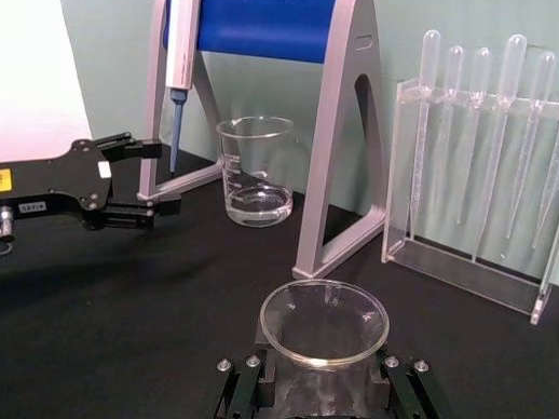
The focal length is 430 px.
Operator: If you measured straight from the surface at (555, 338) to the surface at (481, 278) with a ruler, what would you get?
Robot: roughly 0.084 m
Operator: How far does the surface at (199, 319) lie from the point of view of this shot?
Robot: roughly 0.378 m
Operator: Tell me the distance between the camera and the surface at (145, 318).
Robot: roughly 0.382 m
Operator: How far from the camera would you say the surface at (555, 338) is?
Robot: roughly 0.338 m
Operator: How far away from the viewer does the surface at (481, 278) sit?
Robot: roughly 0.407 m
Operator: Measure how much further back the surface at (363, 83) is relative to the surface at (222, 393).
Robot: roughly 0.268 m
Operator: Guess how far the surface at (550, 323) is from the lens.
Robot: roughly 0.354 m
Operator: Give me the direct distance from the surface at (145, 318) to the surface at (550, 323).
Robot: roughly 0.352 m
